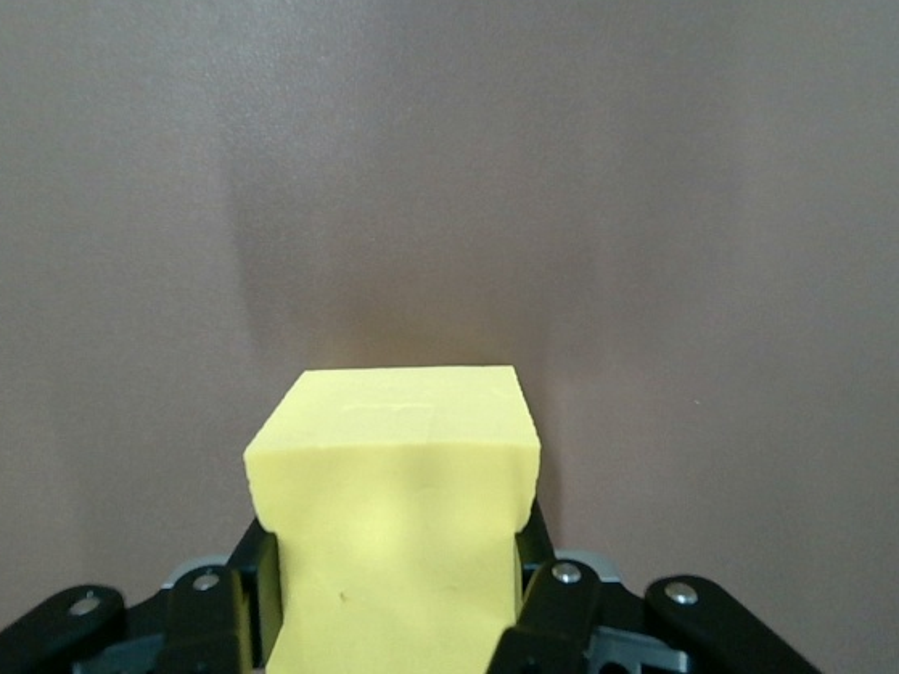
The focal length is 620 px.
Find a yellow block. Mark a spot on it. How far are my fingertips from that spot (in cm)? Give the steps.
Where the fingertips would meet: pixel (401, 517), depth ≈ 16.4 cm
Yellow block: pixel (391, 476), depth ≈ 12.6 cm
Forward = object depth - fingertip depth = 12.6 - 16.4 = -3.8 cm
Right of the fingertips ≈ 0.0 cm
Down from the fingertips ≈ -2.2 cm
Total distance = sqrt(forward^2 + right^2 + down^2) = sqrt((-3.8)^2 + 0.0^2 + (-2.2)^2) = 4.4 cm
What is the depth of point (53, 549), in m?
0.19
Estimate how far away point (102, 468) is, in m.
0.19
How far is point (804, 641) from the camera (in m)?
0.21
